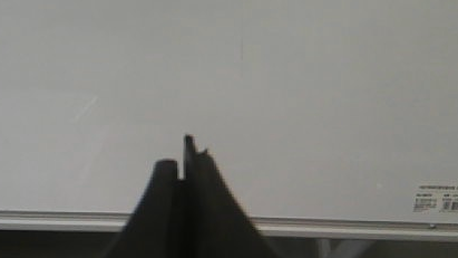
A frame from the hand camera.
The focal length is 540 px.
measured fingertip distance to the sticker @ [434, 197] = 0.381 m
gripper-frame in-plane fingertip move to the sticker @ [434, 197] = right 0.200 m, down 0.189 m
